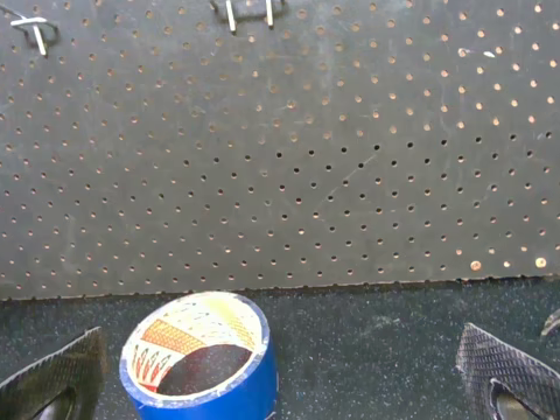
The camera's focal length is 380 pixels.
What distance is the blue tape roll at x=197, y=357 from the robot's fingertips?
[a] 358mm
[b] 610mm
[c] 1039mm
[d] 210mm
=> [d] 210mm
